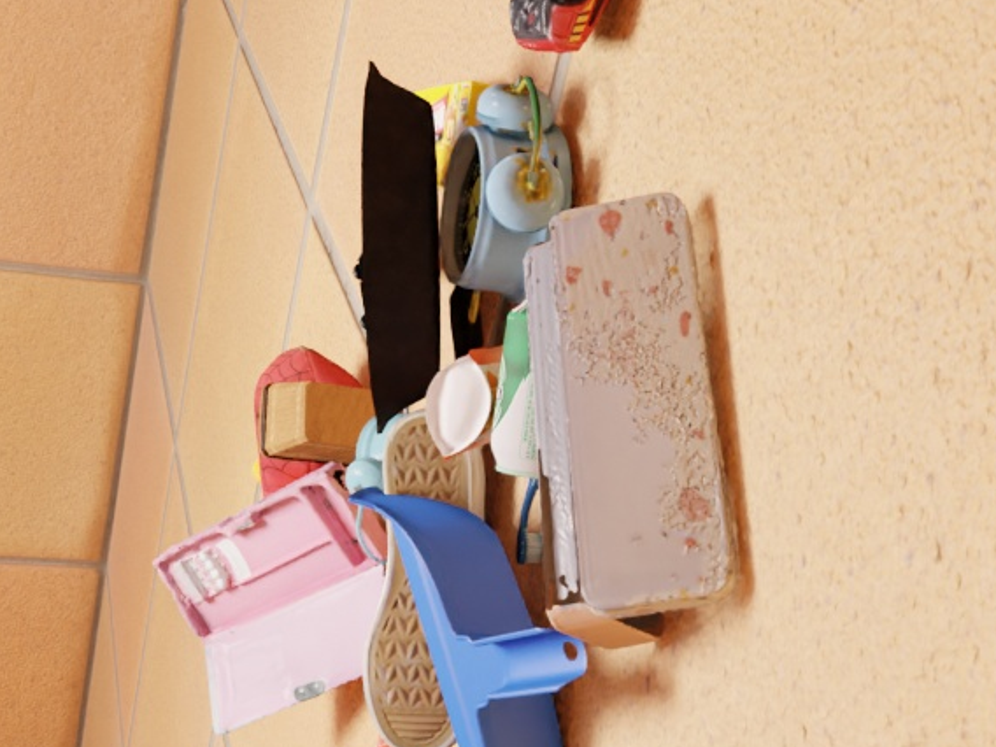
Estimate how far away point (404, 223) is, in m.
1.122
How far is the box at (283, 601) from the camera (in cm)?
135.4
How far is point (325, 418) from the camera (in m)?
1.284
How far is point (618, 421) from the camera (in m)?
0.775
